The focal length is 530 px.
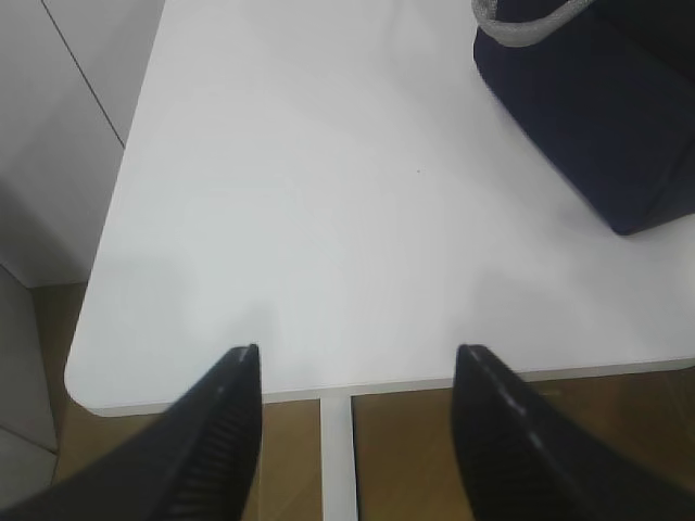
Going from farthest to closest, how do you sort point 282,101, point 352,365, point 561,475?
point 282,101 → point 352,365 → point 561,475

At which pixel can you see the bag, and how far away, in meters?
(608, 118), 0.342 meters

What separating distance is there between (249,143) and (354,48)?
163mm

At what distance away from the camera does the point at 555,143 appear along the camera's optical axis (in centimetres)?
40.6

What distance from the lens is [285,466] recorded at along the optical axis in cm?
92.6

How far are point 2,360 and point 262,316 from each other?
934 millimetres

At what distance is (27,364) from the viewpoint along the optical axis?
1.157m

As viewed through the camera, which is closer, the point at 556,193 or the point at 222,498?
the point at 222,498

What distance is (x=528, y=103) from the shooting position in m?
0.417

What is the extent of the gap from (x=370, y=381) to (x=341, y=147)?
0.216m

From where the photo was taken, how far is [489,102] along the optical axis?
19.31 inches

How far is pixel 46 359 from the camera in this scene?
1.218 metres

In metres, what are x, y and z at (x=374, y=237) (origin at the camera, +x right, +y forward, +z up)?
(0.021, 0.417, 0.005)

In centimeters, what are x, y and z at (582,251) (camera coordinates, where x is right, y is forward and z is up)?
(17.3, 39.5, -0.6)

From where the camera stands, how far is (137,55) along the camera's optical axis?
2.802 ft

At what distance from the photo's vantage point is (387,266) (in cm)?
40.1

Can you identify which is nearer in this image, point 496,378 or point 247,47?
point 496,378

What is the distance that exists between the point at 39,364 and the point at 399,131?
1095 millimetres
